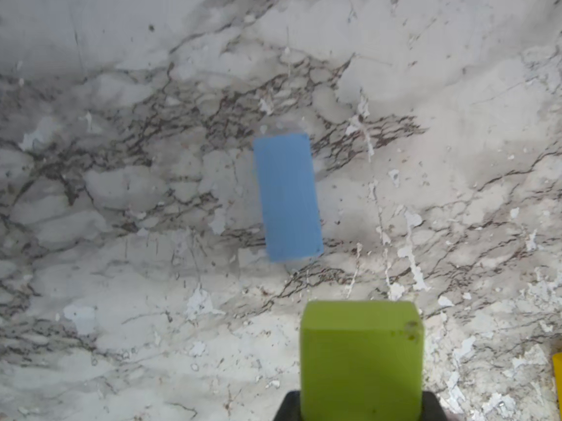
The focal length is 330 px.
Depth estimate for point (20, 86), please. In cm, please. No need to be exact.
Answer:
21
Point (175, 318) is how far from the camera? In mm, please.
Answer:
193
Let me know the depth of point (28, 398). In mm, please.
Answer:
200
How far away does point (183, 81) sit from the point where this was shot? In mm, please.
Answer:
199
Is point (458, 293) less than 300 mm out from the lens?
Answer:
Yes
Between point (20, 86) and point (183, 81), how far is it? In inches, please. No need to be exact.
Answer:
3
